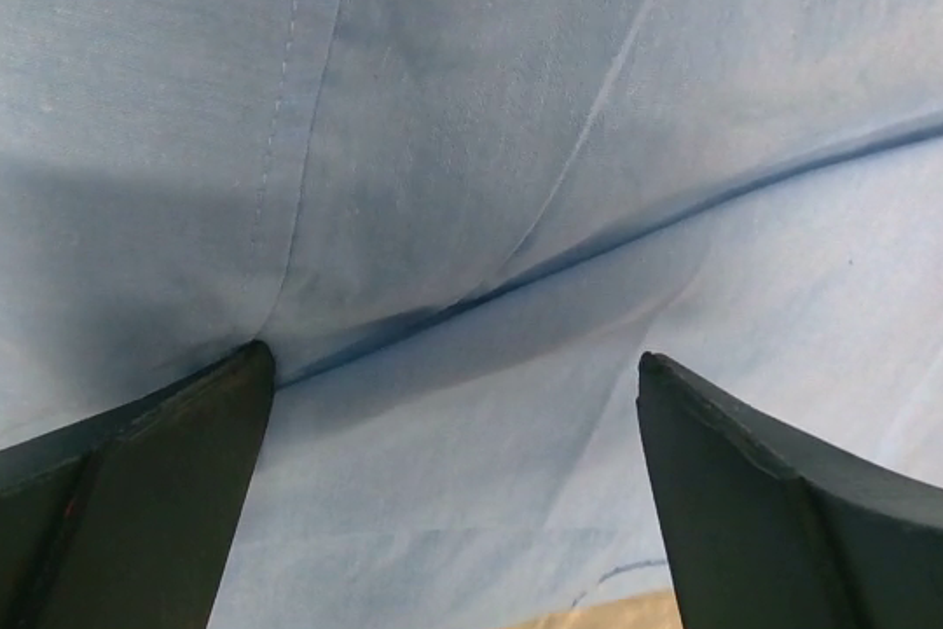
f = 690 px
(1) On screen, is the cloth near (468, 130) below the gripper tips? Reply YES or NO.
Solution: NO
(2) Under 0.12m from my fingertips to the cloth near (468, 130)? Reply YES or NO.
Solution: YES
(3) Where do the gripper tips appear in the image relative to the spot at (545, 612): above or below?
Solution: above
